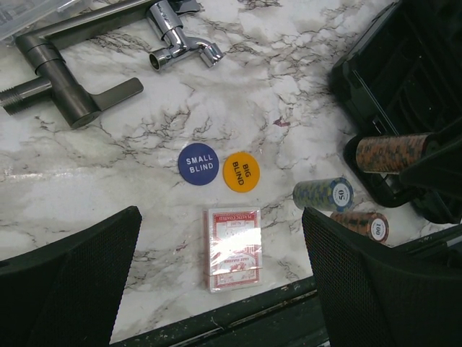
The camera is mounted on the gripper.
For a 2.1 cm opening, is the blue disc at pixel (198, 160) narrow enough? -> No.
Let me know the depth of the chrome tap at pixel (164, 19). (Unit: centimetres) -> 29.3
